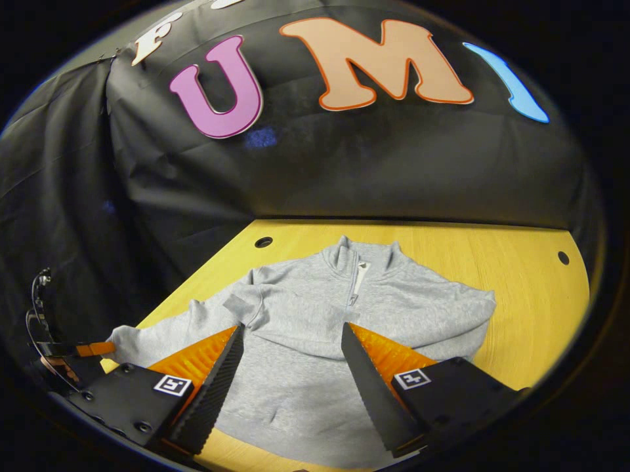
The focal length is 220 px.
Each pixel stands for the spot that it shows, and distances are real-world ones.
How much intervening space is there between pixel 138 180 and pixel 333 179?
660 millimetres

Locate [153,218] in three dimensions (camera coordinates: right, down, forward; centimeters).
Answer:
(-60.8, -8.1, 62.8)

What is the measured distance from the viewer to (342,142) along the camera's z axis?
1.474ft

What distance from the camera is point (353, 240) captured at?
500mm

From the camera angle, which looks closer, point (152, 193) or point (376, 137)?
point (376, 137)

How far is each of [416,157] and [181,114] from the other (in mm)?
628

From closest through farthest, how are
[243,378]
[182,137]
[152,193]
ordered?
[243,378], [182,137], [152,193]

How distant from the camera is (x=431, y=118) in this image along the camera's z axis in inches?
13.31

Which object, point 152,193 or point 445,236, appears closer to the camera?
point 445,236

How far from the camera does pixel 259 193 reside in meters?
0.601

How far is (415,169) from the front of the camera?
0.426 m

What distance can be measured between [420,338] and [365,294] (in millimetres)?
131

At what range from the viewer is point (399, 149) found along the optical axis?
41.2cm

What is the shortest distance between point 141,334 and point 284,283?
0.331 meters

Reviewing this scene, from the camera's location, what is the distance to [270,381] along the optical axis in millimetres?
209

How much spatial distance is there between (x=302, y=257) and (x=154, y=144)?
1.967 ft

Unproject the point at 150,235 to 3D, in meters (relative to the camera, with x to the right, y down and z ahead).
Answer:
(-0.671, -0.010, 0.675)

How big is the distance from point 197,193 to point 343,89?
21.51 inches

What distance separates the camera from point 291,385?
0.660 ft

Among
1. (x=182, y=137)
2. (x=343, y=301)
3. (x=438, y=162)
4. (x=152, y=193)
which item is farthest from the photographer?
(x=152, y=193)

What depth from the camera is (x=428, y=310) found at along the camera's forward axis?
0.248 m

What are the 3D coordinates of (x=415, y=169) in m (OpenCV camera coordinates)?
(0.235, -0.173, 0.426)

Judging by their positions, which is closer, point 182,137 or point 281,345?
point 281,345
